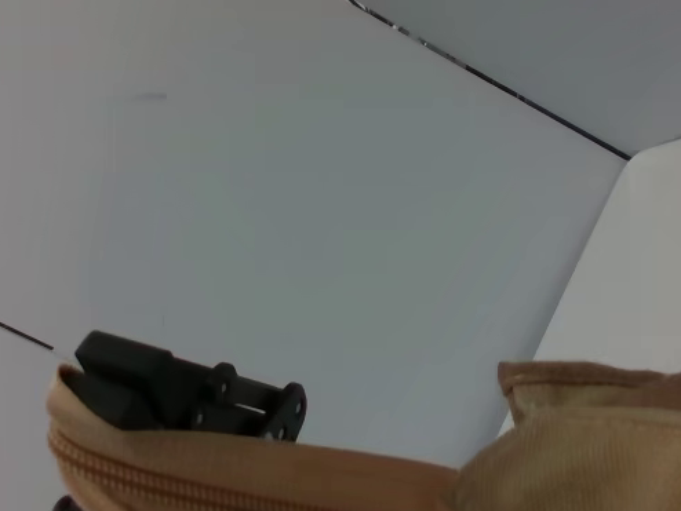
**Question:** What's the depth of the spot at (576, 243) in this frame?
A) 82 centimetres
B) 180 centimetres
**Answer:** A

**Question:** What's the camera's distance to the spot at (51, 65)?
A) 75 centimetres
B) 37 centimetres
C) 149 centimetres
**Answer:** A

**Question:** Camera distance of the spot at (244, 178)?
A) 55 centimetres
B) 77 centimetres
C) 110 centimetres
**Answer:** B

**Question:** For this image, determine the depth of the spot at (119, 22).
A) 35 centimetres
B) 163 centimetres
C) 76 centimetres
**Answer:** C

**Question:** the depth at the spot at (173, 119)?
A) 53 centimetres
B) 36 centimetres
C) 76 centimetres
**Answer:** C

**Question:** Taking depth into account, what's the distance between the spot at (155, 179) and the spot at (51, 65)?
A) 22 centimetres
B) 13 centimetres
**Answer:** B

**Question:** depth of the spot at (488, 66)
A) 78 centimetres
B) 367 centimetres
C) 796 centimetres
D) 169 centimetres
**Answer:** A

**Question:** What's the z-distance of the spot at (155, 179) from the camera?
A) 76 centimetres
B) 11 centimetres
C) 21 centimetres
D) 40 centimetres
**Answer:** A

